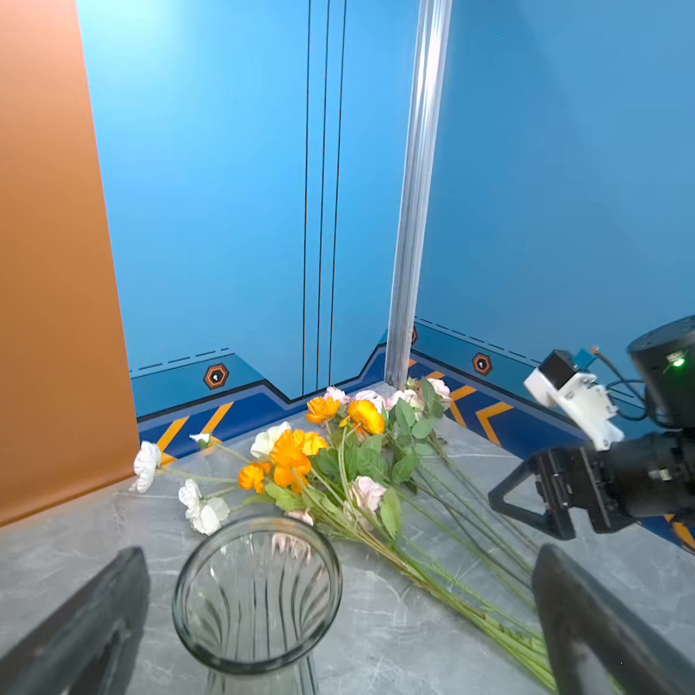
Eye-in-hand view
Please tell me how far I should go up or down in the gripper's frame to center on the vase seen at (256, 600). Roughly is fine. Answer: Down by 19 cm
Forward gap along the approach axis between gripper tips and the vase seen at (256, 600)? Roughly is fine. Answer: Around 11 cm
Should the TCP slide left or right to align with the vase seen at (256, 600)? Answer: Left
